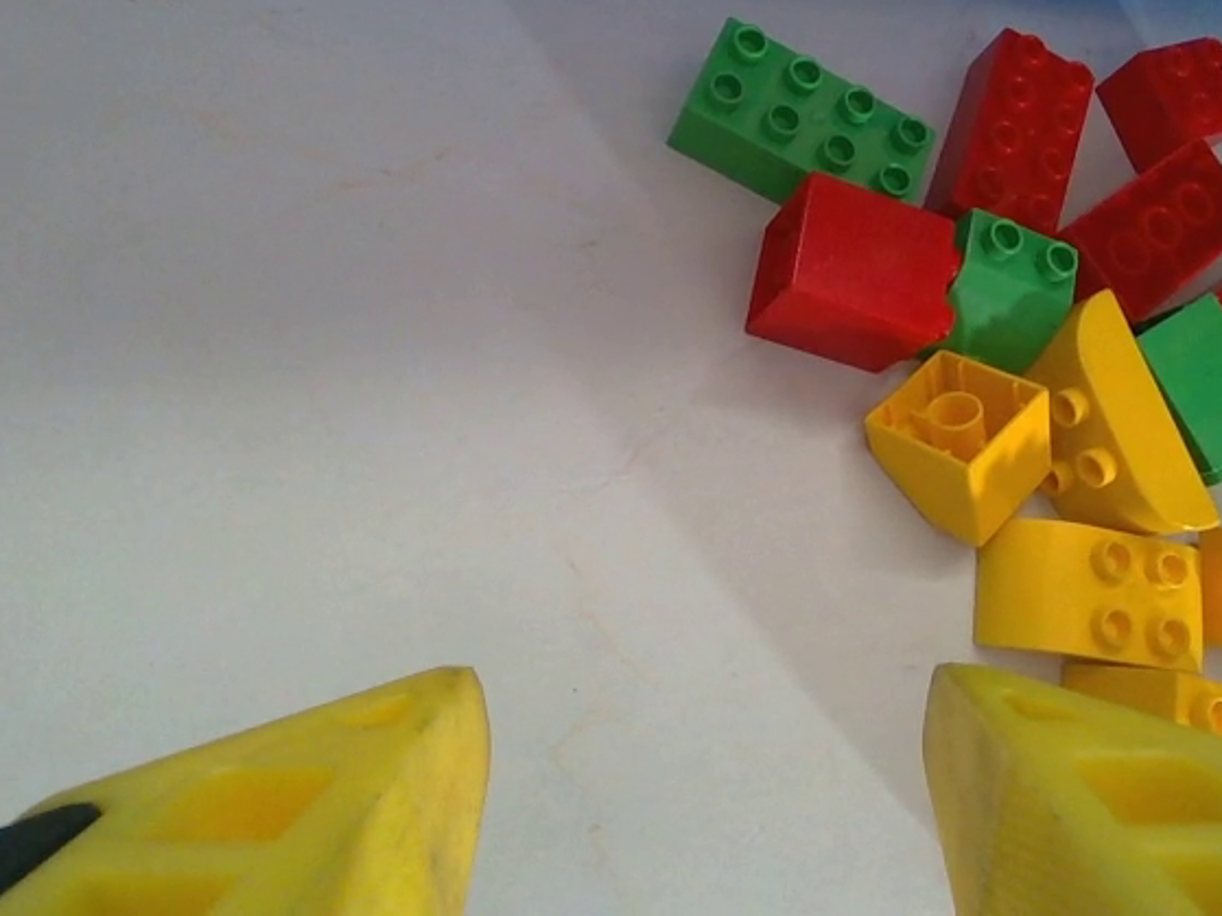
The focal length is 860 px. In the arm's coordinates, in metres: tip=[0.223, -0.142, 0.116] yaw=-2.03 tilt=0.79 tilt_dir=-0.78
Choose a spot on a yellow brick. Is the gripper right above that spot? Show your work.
Yellow brick: at (960, 436)
Going straight down, the gripper lands at: (566, 682)
Error right in the picture ≈ 0.089 m
Error up in the picture ≈ 0.054 m
Picture right, in the arm's axes = (cos(yaw), sin(yaw)) = (cos(-2.03), sin(-2.03)) = (-0.443, -0.896)
Picture up, in the arm's axes = (-sin(yaw), cos(yaw)) = (0.896, -0.443)
Move = error right × picture right + error up × picture up = 0.089 × (-0.443, -0.896) + 0.054 × (0.896, -0.443) = (0.009, -0.104) m
New position = tip + move = (0.223, -0.142) + (0.009, -0.104) = (0.232, -0.246) m
Length of the move = √(0.009² + (-0.104)²) = 0.104 m
Lined up (within 0.02 m)? 0.104 ≥ 0.02, so no
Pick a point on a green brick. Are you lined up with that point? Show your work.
Green brick: at (766, 119)
Going straight down, the gripper lands at: (566, 682)
Error right in the picture ≈ 0.041 m
Error up in the picture ≈ 0.131 m
Picture right, in the arm's axes = (cos(yaw), sin(yaw)) = (cos(-2.03), sin(-2.03)) = (-0.443, -0.896)
Picture up, in the arm's axes = (-sin(yaw), cos(yaw)) = (0.896, -0.443)
Move = error right × picture right + error up × picture up = 0.041 × (-0.443, -0.896) + 0.131 × (0.896, -0.443) = (0.099, -0.095) m
New position = tip + move = (0.223, -0.142) + (0.099, -0.095) = (0.322, -0.237) m
Length of the move = √(0.099² + (-0.095)²) = 0.137 m
Lined up (within 0.02 m)? 0.137 ≥ 0.02, so no
